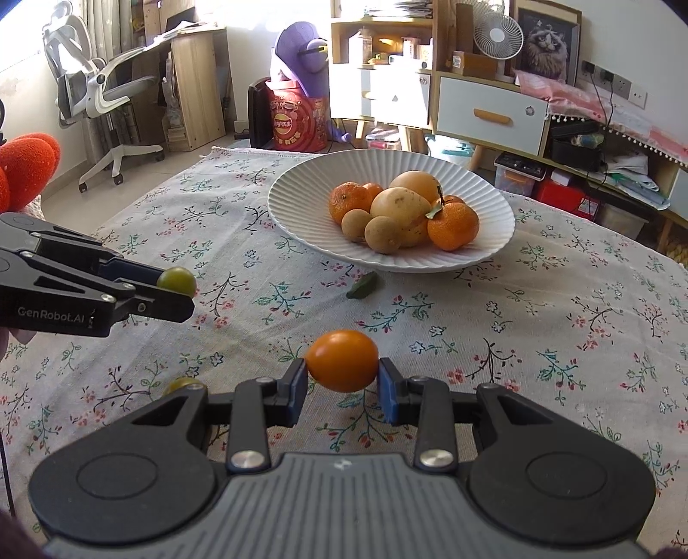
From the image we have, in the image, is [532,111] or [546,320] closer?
[546,320]

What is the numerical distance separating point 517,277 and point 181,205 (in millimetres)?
362

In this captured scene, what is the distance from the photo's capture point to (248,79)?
1425 mm

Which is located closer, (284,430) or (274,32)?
(284,430)

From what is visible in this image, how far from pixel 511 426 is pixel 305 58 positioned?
1.338 m

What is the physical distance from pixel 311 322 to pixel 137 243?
0.226 meters

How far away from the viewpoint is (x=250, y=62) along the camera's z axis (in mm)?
1339

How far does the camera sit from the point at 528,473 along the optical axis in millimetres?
44

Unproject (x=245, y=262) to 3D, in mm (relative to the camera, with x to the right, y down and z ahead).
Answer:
(-81, -24, 262)

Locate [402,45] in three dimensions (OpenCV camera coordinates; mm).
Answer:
(230, -922, 921)

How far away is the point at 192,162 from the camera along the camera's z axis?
55.21 inches

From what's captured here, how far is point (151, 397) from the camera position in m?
0.168

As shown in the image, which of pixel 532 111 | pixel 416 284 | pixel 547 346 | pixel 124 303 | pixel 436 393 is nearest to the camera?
pixel 436 393

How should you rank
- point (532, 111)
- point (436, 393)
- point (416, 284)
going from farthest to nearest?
point (532, 111), point (416, 284), point (436, 393)

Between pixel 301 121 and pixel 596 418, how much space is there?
1394 millimetres

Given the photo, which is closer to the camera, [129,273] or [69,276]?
[69,276]

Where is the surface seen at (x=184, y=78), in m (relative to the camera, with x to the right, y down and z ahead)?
(-0.839, -1.141, 1.276)

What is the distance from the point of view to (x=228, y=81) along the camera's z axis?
1.496 metres

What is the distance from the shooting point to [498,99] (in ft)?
2.594

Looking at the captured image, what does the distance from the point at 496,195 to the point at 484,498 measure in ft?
0.945

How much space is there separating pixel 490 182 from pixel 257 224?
42.72 inches

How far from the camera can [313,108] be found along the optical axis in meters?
1.203

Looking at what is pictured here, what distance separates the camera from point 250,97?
1139mm
